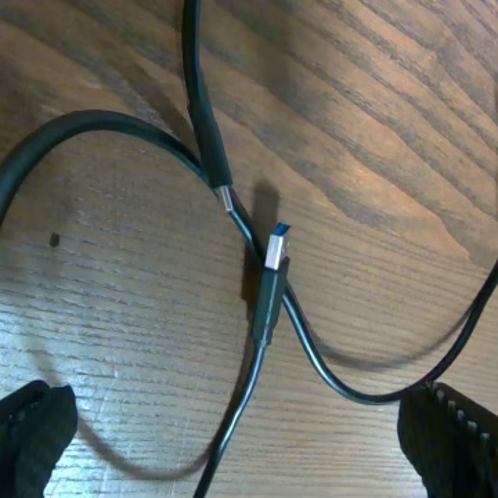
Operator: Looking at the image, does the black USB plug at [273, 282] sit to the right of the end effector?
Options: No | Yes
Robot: Yes
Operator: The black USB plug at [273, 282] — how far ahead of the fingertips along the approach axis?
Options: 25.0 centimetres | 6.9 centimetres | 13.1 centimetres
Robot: 6.9 centimetres
